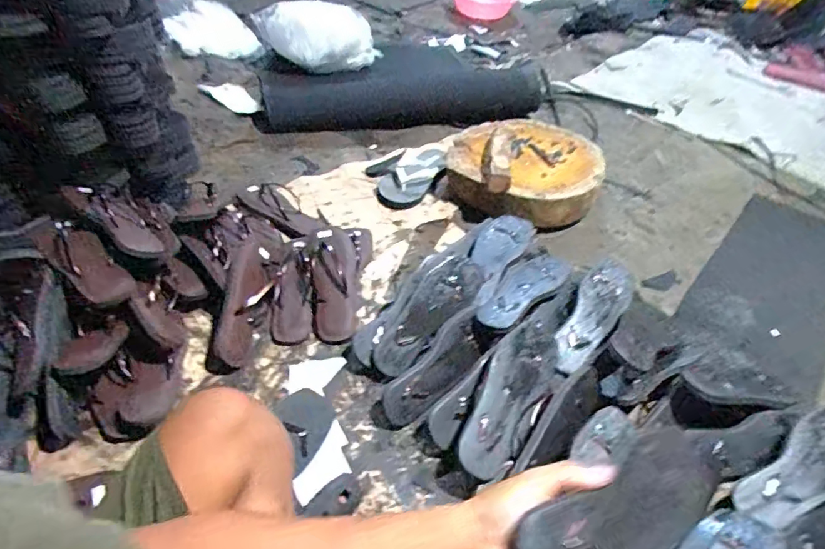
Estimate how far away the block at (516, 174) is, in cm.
115.0
